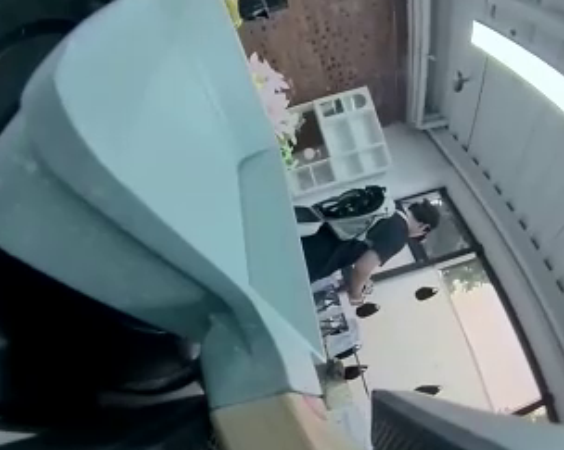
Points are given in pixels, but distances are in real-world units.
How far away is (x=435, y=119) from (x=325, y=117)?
1.525m

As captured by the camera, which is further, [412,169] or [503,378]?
[412,169]

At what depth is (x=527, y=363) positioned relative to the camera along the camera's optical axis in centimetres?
190.8

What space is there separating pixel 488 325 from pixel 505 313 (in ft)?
0.747

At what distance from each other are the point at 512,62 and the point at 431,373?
2.669 meters

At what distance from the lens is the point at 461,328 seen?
2325 millimetres

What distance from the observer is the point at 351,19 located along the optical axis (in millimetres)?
2673

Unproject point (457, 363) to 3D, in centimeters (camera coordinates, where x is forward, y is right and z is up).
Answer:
(215.0, 164.2, -128.5)

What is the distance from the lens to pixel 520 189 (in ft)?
7.331

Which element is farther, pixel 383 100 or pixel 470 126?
pixel 383 100

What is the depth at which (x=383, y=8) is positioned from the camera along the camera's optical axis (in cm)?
259.2

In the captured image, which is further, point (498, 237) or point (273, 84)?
point (498, 237)

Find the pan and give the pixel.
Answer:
[156,163]

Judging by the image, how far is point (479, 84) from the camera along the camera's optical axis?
94.49 inches

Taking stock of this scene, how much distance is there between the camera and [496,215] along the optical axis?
245.8 cm

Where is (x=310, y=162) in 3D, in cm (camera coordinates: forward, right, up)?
(316.8, 32.0, 72.1)

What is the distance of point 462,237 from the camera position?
9.231ft

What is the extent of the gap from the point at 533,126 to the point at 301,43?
2.427 m
